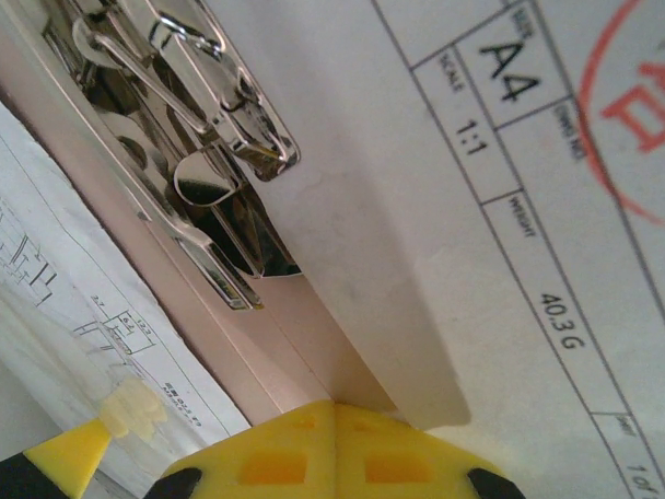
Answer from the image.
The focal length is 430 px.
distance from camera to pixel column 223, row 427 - 13.5 centimetres.
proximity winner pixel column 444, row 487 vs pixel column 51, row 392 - Pixel column 444, row 487.
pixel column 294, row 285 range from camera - 7.9 centimetres.
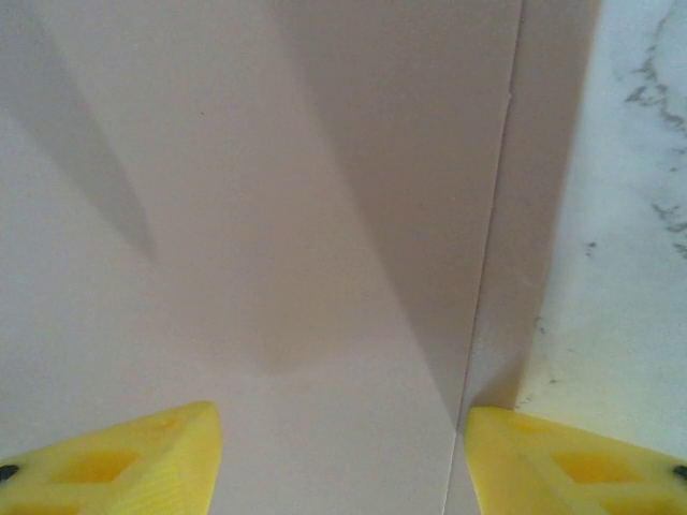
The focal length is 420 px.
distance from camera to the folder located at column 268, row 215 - 8.4 centimetres.
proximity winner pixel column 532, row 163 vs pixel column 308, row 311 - Pixel column 532, row 163.
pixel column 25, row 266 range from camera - 10.4 centimetres.
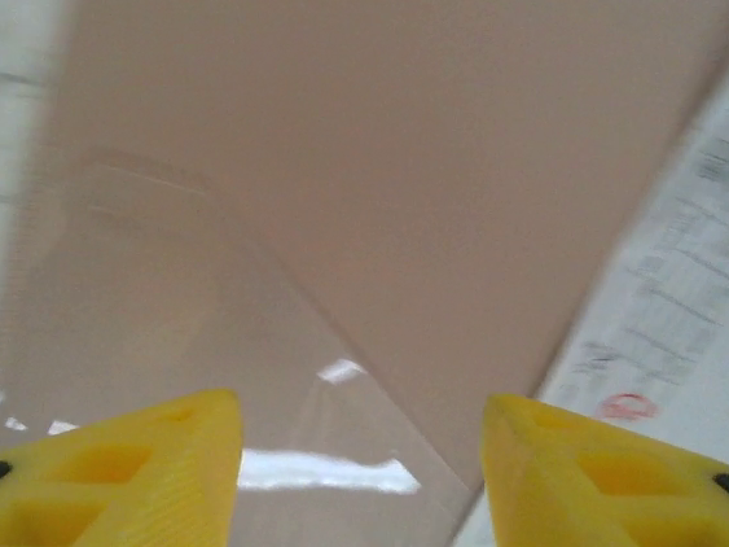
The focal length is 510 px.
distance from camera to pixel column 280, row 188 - 12.7 centimetres.
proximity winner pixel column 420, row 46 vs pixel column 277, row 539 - Pixel column 420, row 46.
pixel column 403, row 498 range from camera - 16.4 centimetres.
